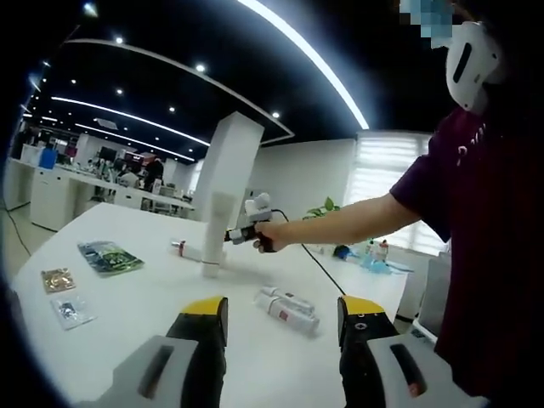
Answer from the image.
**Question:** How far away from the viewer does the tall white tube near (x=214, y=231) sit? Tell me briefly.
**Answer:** The range from the camera to the tall white tube near (x=214, y=231) is 0.352 meters.

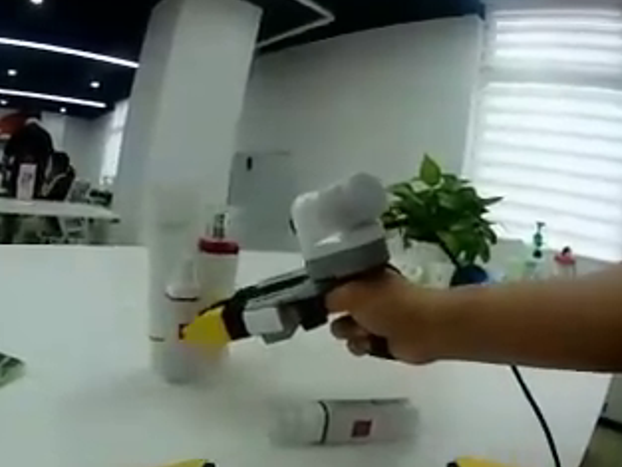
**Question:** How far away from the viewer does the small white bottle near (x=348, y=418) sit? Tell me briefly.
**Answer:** The range from the camera to the small white bottle near (x=348, y=418) is 0.286 meters.

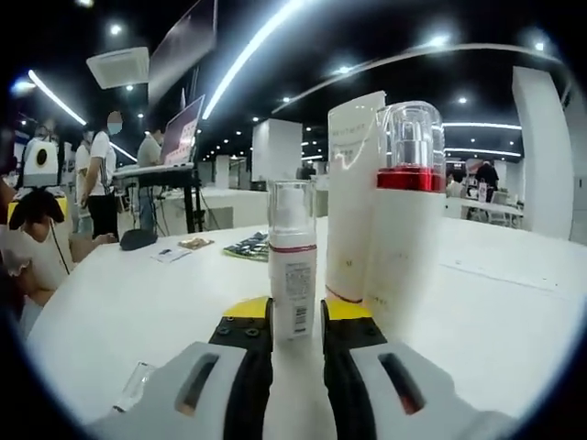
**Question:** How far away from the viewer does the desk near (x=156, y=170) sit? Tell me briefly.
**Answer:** The range from the camera to the desk near (x=156, y=170) is 0.417 meters.

